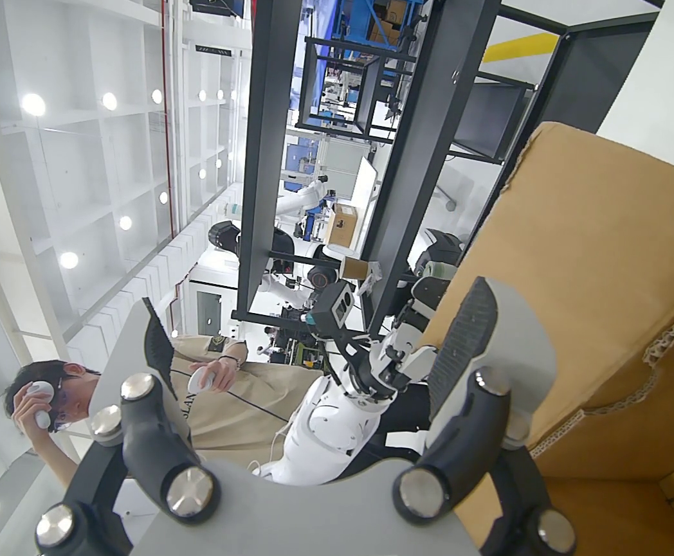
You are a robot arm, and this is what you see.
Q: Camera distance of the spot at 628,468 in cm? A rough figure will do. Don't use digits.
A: Twenty-four centimetres
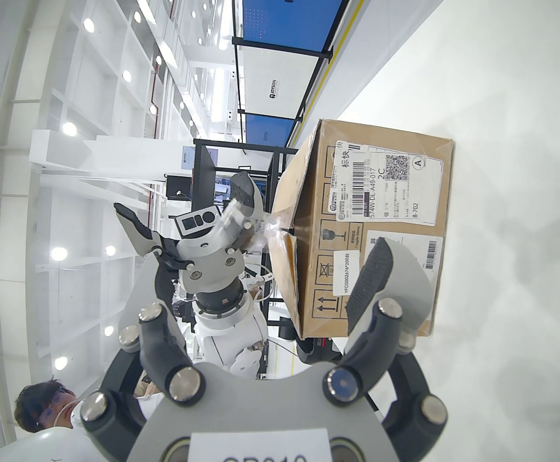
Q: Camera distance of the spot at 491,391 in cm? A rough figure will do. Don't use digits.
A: Seventeen centimetres
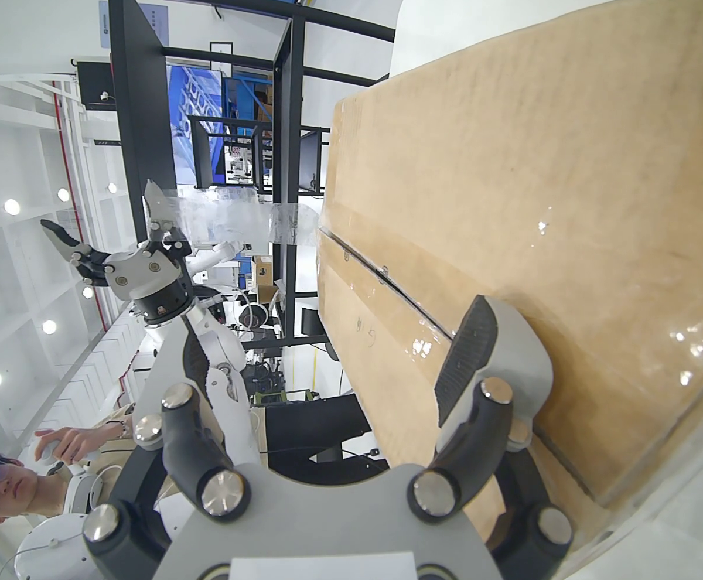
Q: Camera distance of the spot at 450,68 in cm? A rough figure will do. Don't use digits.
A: Twelve centimetres
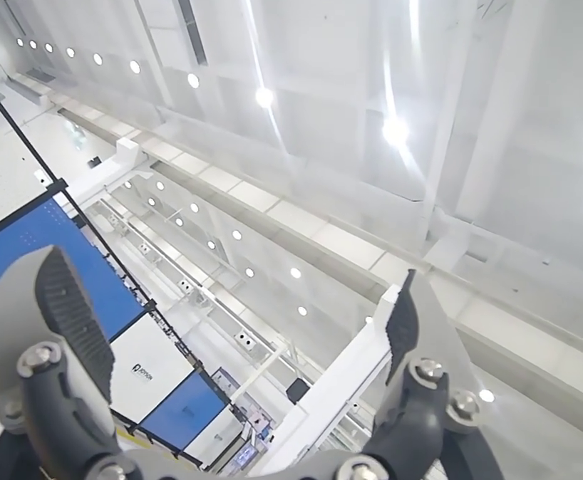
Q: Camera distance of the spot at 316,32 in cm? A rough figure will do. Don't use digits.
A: Seven hundred fifty-four centimetres
